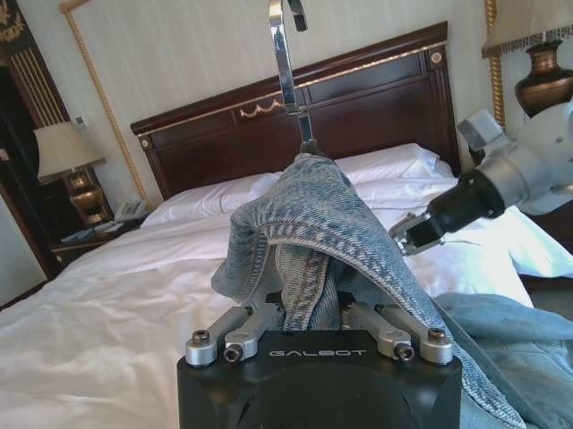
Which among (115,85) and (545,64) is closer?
(545,64)

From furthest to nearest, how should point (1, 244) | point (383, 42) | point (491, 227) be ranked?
point (1, 244) > point (383, 42) > point (491, 227)

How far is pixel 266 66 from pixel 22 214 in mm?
2644

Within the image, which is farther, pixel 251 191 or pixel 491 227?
pixel 251 191

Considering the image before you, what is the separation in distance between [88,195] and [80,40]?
1.010 m

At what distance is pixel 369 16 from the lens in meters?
1.756

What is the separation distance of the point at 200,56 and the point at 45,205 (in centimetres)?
226.0

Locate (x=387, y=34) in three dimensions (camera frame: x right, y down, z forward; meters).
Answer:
(0.498, -0.929, 1.761)

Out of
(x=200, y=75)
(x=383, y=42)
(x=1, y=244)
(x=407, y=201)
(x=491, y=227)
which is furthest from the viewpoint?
(x=1, y=244)

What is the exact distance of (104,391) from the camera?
0.703 m

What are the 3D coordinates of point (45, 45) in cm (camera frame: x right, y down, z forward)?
(-164.1, -117.8, 236.5)

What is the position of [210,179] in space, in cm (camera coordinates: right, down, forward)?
(-51.0, -26.3, 233.3)

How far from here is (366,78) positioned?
1835mm

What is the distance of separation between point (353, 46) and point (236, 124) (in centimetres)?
79.0

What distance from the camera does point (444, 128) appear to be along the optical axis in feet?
5.890

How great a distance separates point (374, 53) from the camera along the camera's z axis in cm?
177.1

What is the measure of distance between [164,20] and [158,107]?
0.513 meters

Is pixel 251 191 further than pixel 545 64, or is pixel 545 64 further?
pixel 251 191

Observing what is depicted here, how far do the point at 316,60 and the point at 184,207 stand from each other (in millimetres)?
1090

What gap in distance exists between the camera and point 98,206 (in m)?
2.490

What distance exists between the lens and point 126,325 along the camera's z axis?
941 millimetres

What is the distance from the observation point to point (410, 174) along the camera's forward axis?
149.5 cm

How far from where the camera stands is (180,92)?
2202 mm
